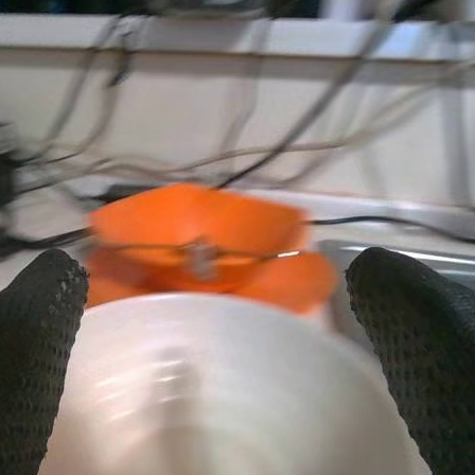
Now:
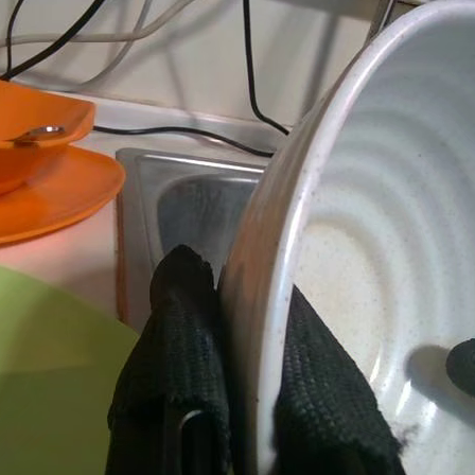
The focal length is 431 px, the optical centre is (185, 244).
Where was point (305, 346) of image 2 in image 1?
on the gripper
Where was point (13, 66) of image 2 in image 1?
[230, 173]
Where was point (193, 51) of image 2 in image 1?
[390, 146]
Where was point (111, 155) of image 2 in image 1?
[315, 250]
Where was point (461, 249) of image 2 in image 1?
out of view
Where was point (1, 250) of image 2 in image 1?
hidden
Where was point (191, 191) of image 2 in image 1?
hidden
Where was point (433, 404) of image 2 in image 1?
out of view
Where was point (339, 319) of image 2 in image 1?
out of view
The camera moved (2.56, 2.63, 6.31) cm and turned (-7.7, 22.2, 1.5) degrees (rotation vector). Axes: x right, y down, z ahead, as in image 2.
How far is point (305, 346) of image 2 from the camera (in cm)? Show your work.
In image 1: it moves with the camera, so can't triangulate
Depth by eye ≈ 6.3 cm
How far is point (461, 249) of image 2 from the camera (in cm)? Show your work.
In image 1: out of view, so can't triangulate
Depth by eye ≈ 15.9 cm
